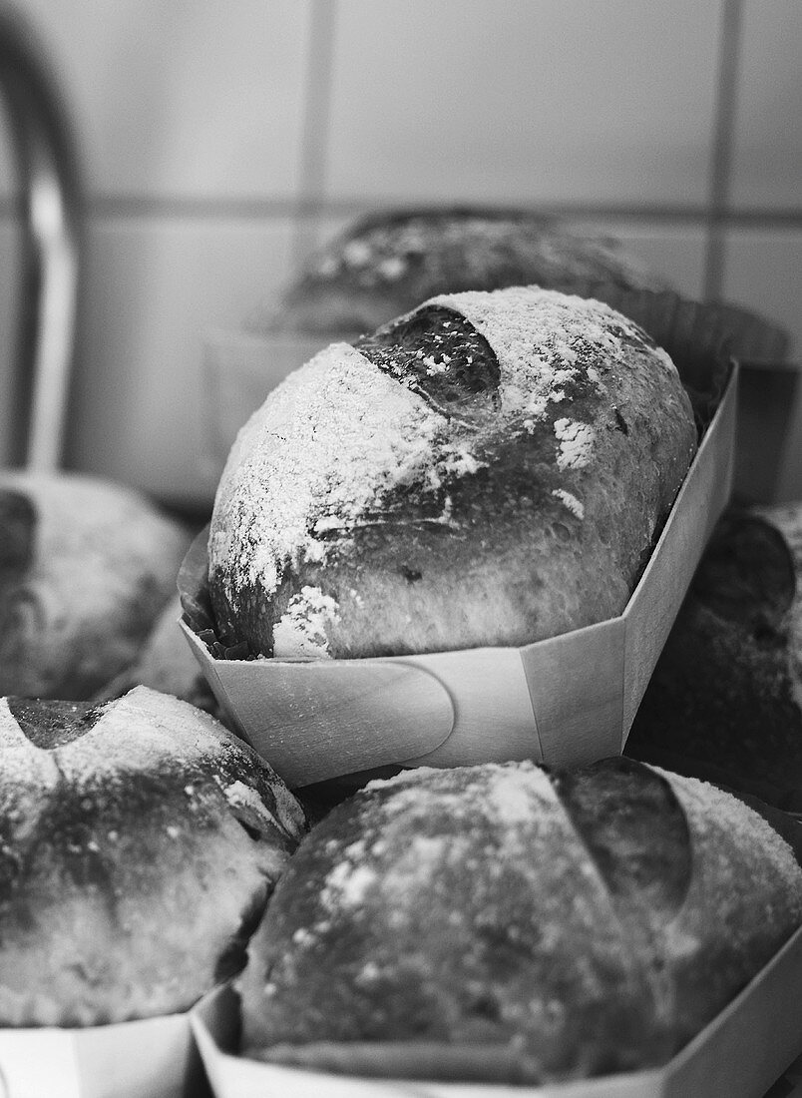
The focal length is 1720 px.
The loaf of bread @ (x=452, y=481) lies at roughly 46 cm from the camera.
